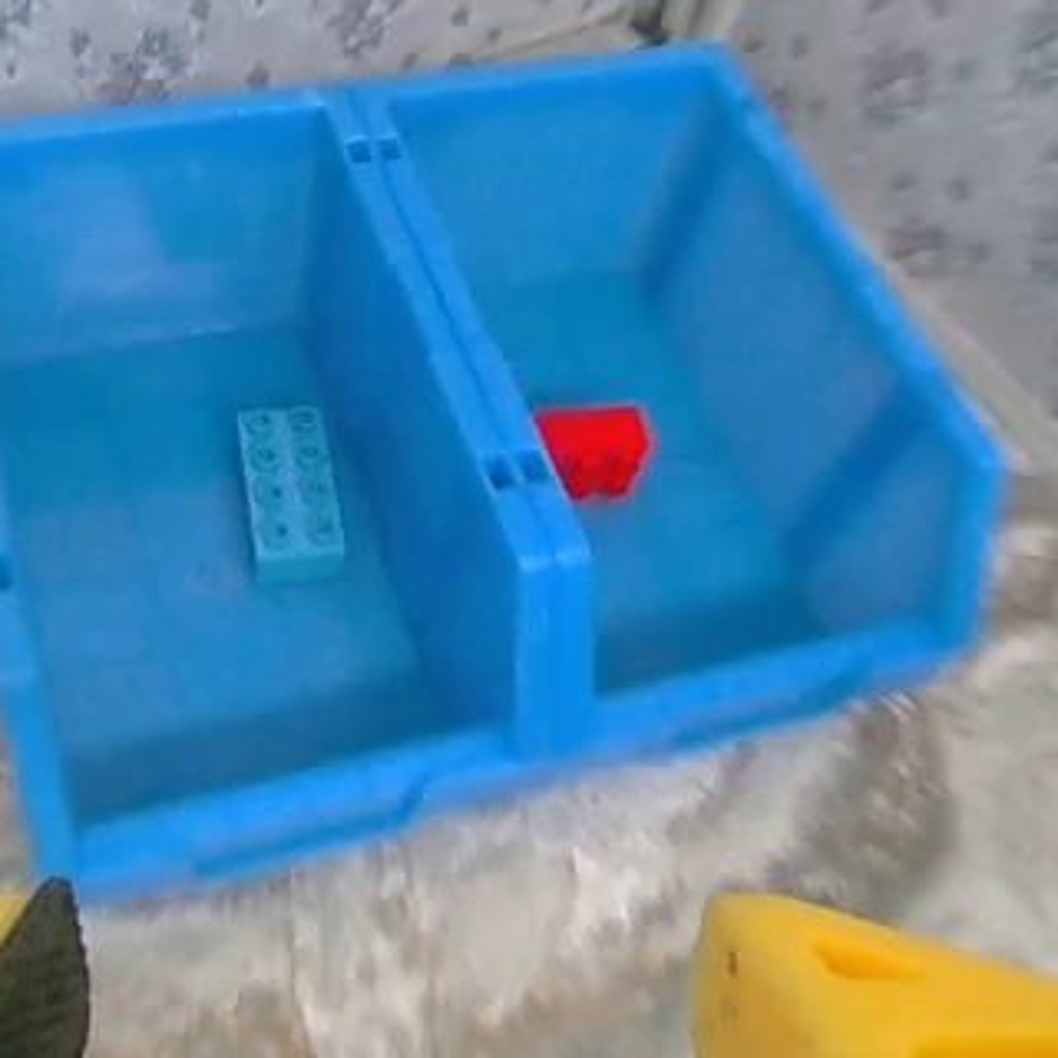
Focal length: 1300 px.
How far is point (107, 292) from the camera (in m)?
0.488
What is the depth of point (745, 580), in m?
0.491
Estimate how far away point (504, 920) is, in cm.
41.2
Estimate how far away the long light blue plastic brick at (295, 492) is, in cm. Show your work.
Physical size ≈ 3.1 cm
Opposite edges: (249, 499), (334, 488)
Size in pixels = √((334 − 249)² + (499 − 488)²) = 86 px
Depth = focal length × physical size ÷ size in pixels = 1300 × 3.1 ÷ 86 = 46.9 cm
